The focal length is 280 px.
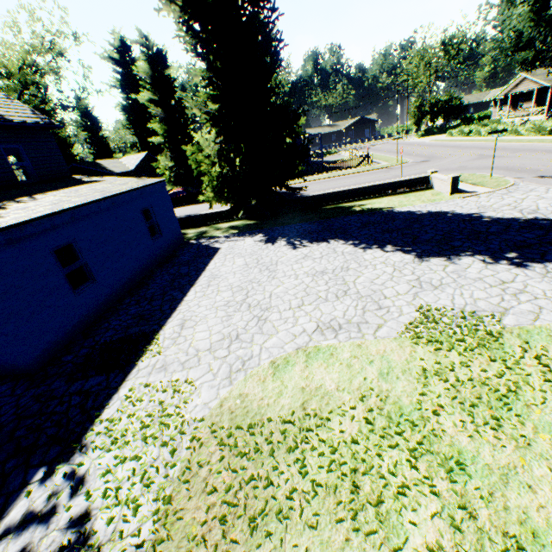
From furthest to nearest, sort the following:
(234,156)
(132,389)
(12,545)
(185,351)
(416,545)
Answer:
(234,156)
(185,351)
(132,389)
(12,545)
(416,545)

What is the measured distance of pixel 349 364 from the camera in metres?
5.37

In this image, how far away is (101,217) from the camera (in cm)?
988

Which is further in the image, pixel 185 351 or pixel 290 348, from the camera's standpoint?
pixel 185 351

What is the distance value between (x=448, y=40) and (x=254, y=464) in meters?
85.0

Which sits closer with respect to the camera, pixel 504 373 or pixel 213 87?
pixel 504 373

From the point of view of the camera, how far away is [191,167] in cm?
3178

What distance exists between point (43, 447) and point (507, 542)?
6852 mm

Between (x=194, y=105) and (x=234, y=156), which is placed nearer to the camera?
(x=194, y=105)

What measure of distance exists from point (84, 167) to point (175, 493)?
47107mm

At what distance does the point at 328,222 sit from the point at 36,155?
1440 cm

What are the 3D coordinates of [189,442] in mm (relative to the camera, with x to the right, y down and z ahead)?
(-1406, 2707, 4477)

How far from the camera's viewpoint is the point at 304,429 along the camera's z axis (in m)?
4.30

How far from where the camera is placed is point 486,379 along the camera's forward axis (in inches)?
179

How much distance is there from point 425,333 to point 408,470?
2.91 metres

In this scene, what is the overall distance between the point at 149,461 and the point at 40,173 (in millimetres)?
14952

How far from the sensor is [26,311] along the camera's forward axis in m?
6.96

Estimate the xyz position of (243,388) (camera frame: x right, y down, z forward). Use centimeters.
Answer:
(-62, 216, 530)

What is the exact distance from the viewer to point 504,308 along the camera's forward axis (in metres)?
6.00

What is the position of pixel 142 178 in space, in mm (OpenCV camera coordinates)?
(-6929, -5045, 14352)

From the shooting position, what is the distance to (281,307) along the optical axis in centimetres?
768

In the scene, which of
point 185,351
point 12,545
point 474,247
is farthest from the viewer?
point 474,247

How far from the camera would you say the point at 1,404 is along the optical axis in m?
6.16
